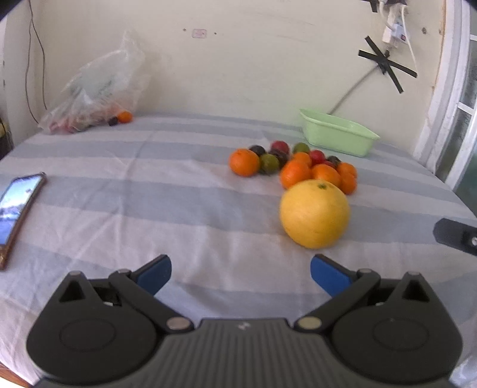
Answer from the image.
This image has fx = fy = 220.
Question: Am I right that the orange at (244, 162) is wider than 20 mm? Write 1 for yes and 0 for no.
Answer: 1

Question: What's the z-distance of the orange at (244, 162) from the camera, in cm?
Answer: 26.5 cm

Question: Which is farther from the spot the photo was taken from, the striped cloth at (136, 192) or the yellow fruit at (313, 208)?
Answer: the striped cloth

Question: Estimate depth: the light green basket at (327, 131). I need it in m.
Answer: 0.387 m

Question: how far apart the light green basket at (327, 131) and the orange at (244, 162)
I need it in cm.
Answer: 21.8 cm

